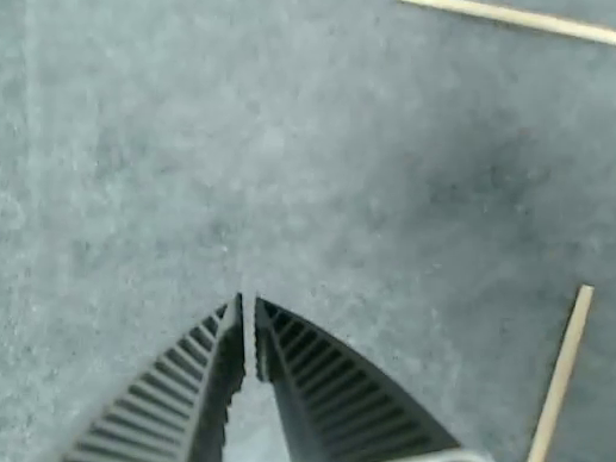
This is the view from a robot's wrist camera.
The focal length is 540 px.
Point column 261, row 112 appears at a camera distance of 26.8 centimeters.
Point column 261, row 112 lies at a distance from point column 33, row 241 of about 13.6 centimeters.
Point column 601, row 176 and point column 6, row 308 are 29.3 centimeters apart.
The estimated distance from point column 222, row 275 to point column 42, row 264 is 9.6 centimeters.
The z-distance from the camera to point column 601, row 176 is 24.2 centimeters.
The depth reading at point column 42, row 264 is 27.4 centimeters.
